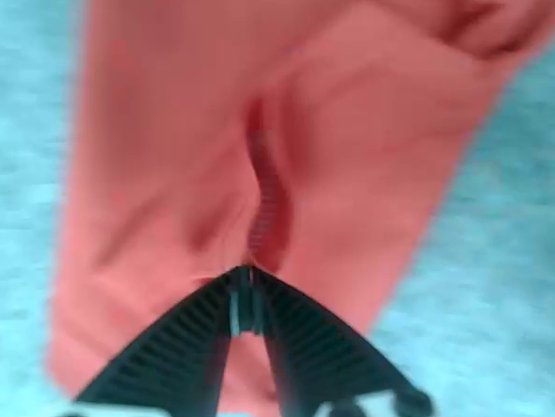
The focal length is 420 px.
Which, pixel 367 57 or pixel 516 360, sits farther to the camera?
pixel 516 360

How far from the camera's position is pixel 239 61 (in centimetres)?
13.3

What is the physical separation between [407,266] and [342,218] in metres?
0.034

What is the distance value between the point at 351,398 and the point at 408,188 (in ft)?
0.256

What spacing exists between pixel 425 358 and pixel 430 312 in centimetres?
2.1

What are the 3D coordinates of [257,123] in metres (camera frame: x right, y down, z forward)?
(-0.007, -0.028, 0.138)

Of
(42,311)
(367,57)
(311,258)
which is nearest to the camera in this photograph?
(367,57)

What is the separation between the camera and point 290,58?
13.0 cm

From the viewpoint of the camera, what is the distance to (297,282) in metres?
0.153

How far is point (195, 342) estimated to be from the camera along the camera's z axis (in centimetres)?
9.9

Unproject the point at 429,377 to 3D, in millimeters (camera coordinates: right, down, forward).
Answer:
(62, 69, 176)

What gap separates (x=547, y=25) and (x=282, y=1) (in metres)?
0.080

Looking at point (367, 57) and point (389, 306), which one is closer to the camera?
point (367, 57)

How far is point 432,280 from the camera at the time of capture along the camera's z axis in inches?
6.36

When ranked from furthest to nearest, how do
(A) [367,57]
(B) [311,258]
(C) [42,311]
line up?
(C) [42,311]
(B) [311,258]
(A) [367,57]

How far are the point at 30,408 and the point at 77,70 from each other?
0.172 metres

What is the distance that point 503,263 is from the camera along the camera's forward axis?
0.156m

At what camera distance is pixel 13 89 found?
15.6 cm

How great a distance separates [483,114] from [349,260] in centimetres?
6.4

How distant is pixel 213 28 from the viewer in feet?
0.440

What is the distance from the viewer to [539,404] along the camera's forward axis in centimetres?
17.2

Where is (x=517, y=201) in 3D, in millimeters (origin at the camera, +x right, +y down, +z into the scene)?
(83, -2, 148)

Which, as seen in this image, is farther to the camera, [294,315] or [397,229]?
[397,229]
